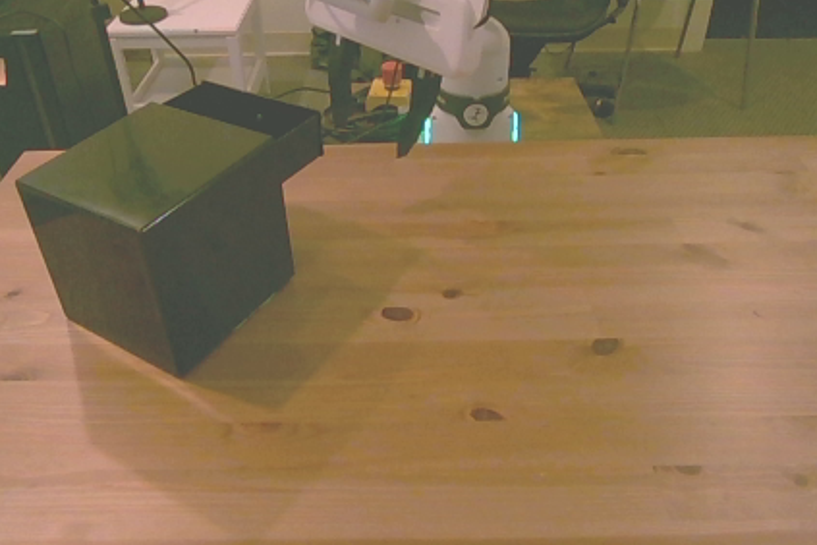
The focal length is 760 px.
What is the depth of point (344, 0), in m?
0.739
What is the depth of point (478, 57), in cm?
67.9
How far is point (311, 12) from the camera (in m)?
0.772
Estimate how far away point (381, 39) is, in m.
0.718
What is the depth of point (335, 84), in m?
0.785
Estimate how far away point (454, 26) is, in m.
0.657
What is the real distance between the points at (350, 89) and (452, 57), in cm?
15.4
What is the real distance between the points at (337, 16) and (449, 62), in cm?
14.3
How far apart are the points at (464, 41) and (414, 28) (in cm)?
5.5
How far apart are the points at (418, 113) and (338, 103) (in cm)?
10.1
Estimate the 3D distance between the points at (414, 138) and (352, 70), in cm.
9.9
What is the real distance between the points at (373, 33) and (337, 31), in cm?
5.1
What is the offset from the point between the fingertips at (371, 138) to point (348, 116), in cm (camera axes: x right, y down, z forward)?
-2.4, -2.4, 2.3
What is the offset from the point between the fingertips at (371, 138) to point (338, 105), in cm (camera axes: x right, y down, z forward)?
-3.4, -3.5, 0.6
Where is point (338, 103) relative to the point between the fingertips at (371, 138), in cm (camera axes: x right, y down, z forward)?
-3.4, -3.7, 0.6
